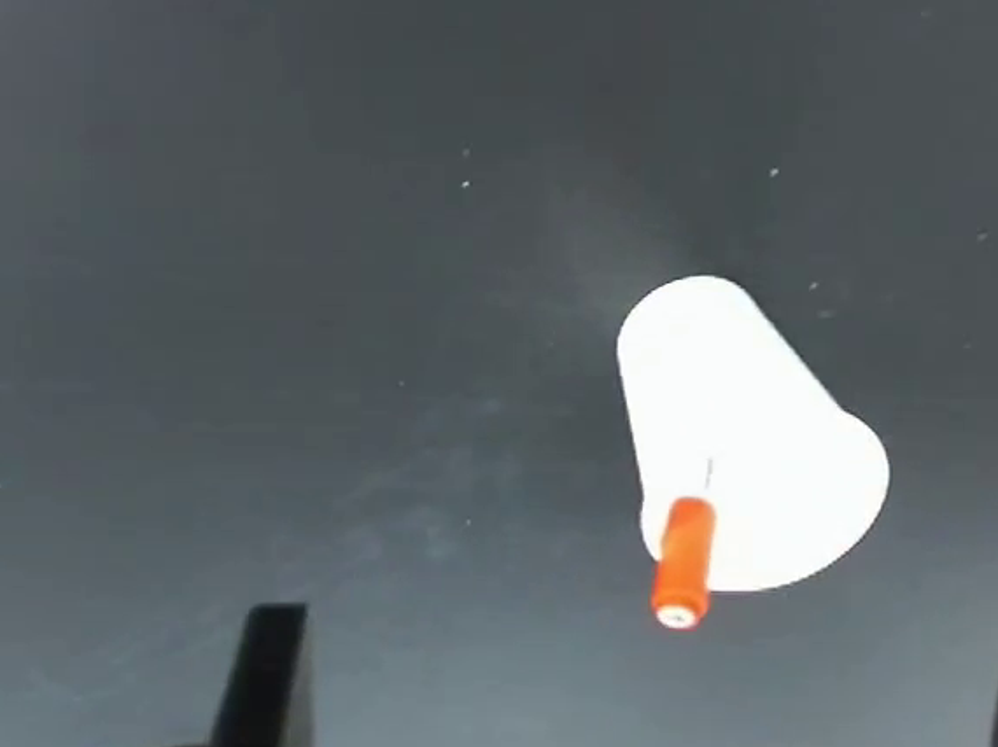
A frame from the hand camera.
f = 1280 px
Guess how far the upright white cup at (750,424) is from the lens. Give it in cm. That's 47 cm.
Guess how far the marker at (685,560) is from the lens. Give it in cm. That's 47 cm.
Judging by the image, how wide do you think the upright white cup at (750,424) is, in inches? Approximately 4 in.
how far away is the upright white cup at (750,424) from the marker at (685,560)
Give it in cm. They're about 6 cm apart.
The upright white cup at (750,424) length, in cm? It's 13 cm long.
